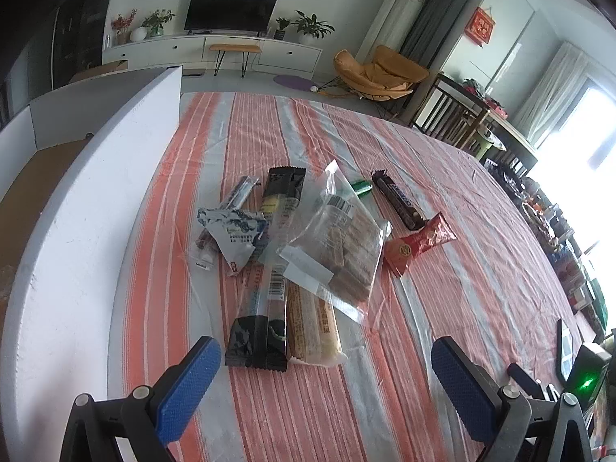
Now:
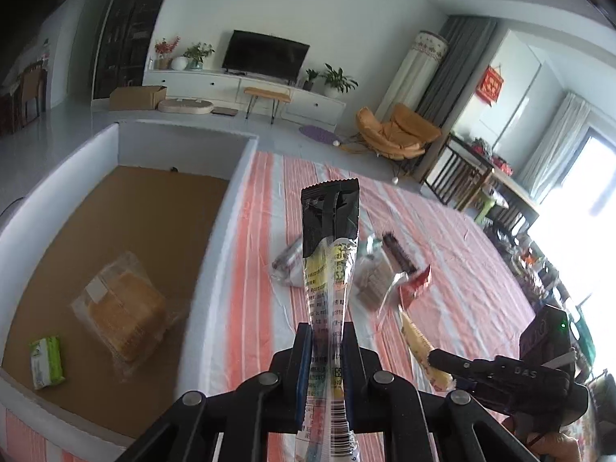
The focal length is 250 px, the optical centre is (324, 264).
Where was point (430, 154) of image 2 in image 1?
[418, 96]
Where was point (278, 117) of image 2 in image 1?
[249, 70]
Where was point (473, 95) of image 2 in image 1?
[462, 36]
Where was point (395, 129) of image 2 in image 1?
[379, 71]
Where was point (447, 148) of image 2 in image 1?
[436, 89]
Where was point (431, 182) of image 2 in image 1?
[420, 124]
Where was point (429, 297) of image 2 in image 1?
[445, 262]
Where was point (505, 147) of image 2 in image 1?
[498, 90]
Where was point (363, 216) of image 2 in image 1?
[343, 152]
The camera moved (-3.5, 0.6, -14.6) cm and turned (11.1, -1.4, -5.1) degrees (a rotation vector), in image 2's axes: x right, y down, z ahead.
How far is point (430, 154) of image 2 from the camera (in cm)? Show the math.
Match in image 1: (418, 96)
Lens distortion: too large to triangulate
Depth by eye ≈ 238.3 cm
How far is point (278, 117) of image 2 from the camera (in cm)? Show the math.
Match in image 1: (249, 70)
Lens distortion: too large to triangulate
Depth by eye ≈ 236.3 cm
